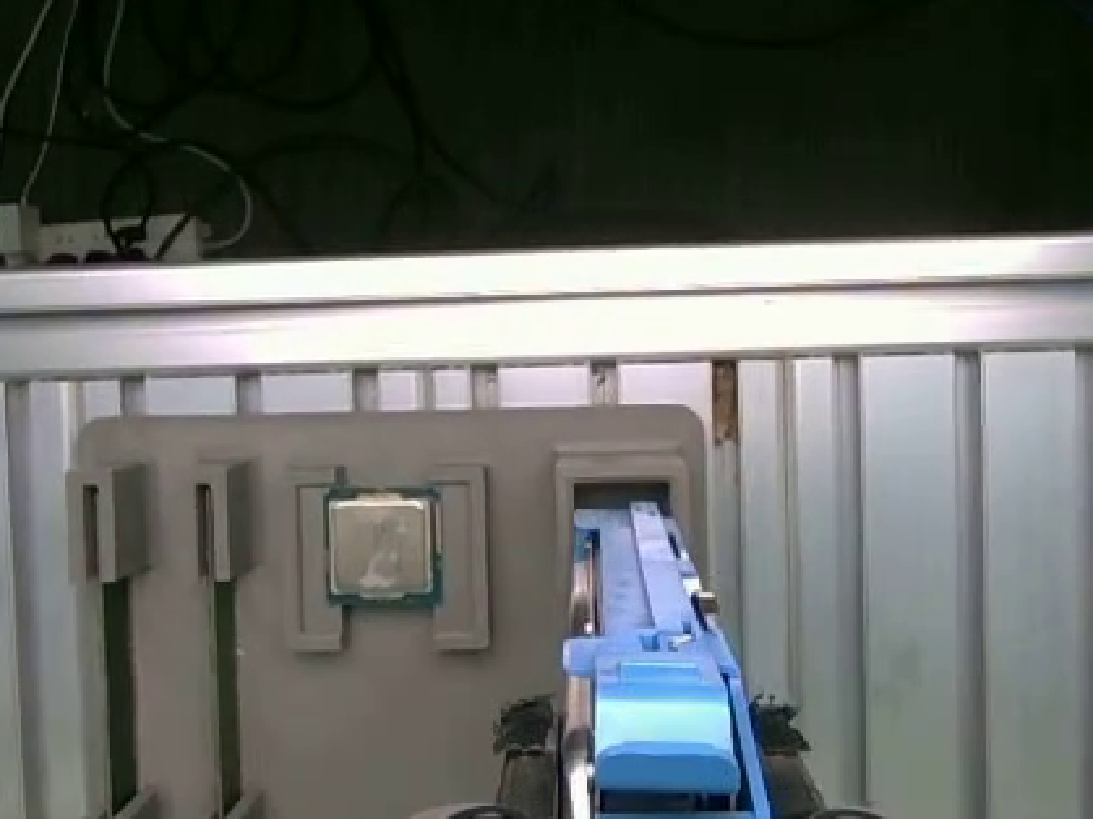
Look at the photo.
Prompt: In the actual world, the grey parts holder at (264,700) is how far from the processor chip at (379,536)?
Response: 0.072 m.

